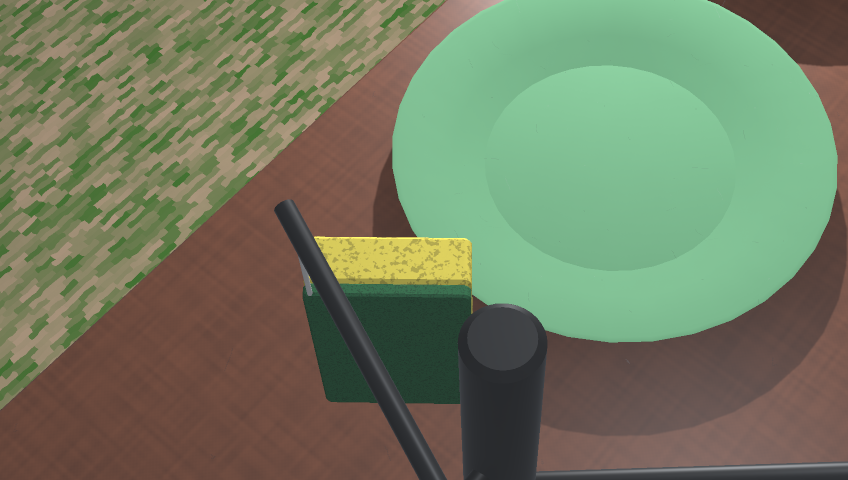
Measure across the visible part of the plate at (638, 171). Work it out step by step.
True size ≈ 25.5 cm
Edges: (393, 171), (836, 171)
Size in the image = 836 − 393 = 443 px
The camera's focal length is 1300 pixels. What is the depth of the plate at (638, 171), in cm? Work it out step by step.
Distance = focal length × true size / size in the image = 1300 × 25.5 / 443 = 74.8 cm
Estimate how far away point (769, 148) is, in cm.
77.0
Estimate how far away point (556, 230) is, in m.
0.75
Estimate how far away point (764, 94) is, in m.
0.79
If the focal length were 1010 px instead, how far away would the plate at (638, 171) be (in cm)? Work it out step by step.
Distance = focal length × true size / size in the image = 1010 × 25.5 / 443 = 58.1 cm
